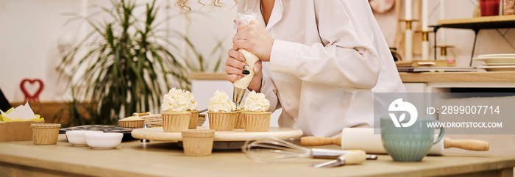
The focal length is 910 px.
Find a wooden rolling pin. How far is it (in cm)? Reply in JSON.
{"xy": [446, 142], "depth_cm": 181.4}
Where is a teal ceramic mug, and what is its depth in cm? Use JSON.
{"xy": [408, 139], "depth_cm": 169.8}
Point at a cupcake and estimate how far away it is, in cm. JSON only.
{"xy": [175, 111], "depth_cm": 194.9}
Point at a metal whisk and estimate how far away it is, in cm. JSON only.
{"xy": [287, 152], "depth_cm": 176.3}
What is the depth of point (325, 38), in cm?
210.1
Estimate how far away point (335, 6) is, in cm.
208.5
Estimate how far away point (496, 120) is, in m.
2.56
